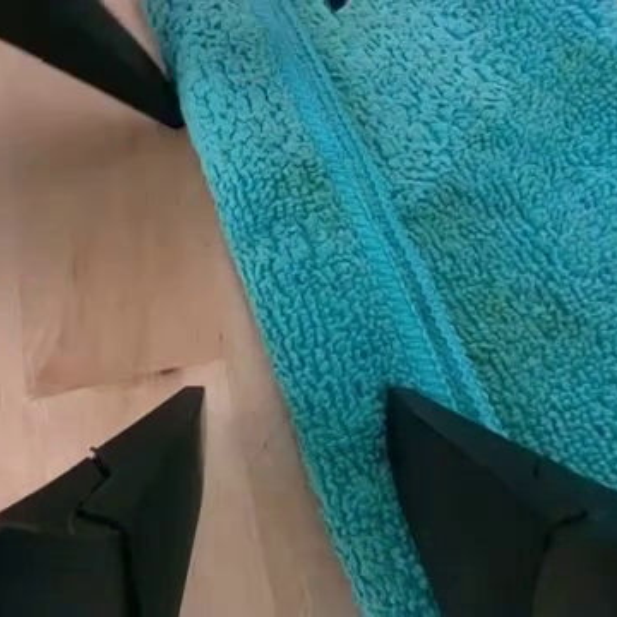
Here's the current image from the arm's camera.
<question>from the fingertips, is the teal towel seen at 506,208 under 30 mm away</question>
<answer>no</answer>
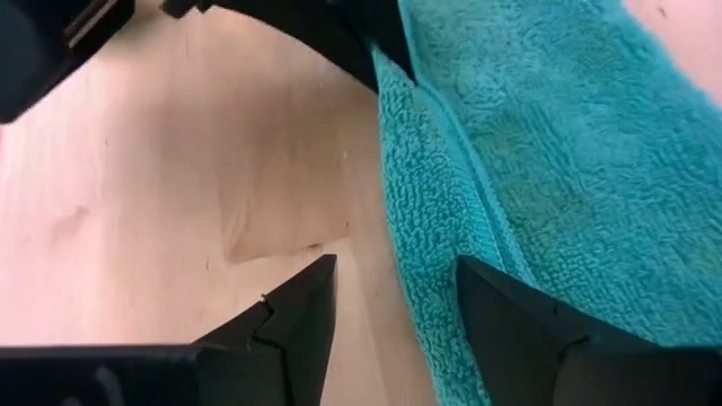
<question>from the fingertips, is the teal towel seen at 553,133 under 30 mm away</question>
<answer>no</answer>
